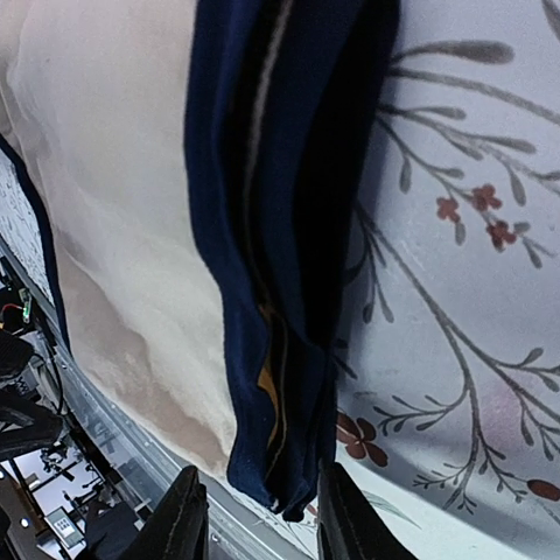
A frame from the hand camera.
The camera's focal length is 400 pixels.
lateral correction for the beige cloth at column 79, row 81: Left: 4.5 cm.
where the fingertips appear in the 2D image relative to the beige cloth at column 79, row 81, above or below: Below.
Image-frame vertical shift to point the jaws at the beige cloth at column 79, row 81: Up.
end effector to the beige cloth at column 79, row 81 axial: 3.4 cm.
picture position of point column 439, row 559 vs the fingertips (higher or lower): Lower.
